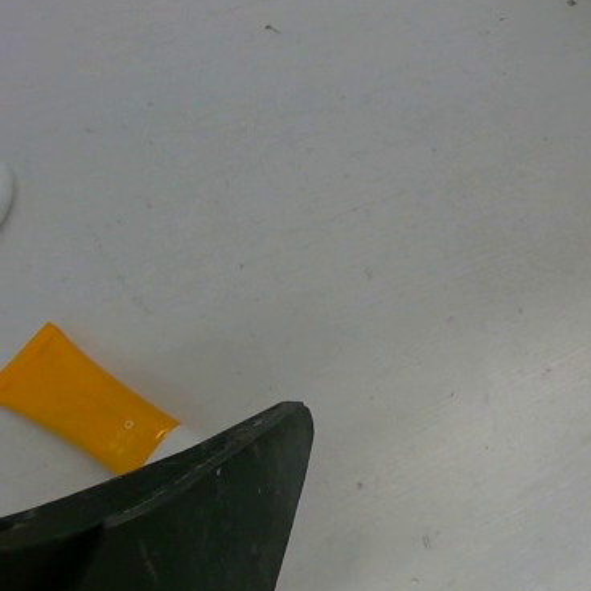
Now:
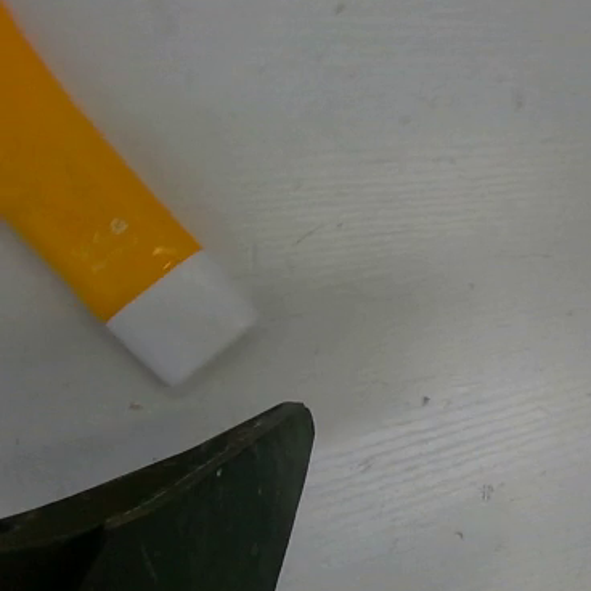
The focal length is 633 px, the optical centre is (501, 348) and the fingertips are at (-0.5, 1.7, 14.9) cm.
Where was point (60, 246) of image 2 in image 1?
[99, 445]
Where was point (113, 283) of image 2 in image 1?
[130, 457]
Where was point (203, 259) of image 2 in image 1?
[181, 429]
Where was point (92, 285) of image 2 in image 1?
[118, 461]
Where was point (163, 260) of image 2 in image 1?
[156, 435]
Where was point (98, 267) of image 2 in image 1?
[121, 450]
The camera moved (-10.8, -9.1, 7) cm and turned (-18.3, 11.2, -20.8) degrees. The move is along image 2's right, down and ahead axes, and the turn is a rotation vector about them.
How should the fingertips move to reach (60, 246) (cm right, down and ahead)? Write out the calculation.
In image 1: (99, 445)
Lens distortion: small
Without the rotation = (99, 445) rotated by (18.3, -11.2, 20.8) degrees = (-95, 35)
Parallax in y = 35 - 246 = -211 px
Pixels from centre = 35 - 348 = -313 px
Depth = (focal length × move down - pixels from centre × move ahead) / parallax = (633 × (-9.1) - (-313) × 7) / (-211) = (-5760.3 - (-2191)) / (-211) = -3569.3 / (-211) = 16.9 cm
Right of the camera ≈ -12.0 cm
Down from the camera ≈ -2.8 cm
Offset = (right, down, depth) - fingertips = (-12.0, -2.8, 16.9) - (-0.5, 1.7, 14.9) = (-11.5, -4.5, 2.0) cm
Between the fingers? no
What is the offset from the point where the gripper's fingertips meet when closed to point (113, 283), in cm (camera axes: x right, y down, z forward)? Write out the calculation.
In image 1: (130, 457)
Lens distortion: small
Without the rotation = (130, 457) rotated by (18.3, -11.2, 20.8) degrees = (-54, 66)
Parallax in y = 66 - 283 = -217 px
Pixels from centre = 66 - 348 = -282 px
Depth = (focal length × move down - pixels from centre × move ahead) / parallax = (633 × (-9.1) - (-282) × 7) / (-217) = (-5760.3 - (-1974)) / (-217) = -3786.3 / (-217) = 17.4 cm
Right of the camera ≈ -10.8 cm
Down from the camera ≈ -1.8 cm
Offset = (right, down, depth) - fingertips = (-10.8, -1.8, 17.4) - (-0.5, 1.7, 14.9) = (-10.3, -3.5, 2.5) cm
Between the fingers? no
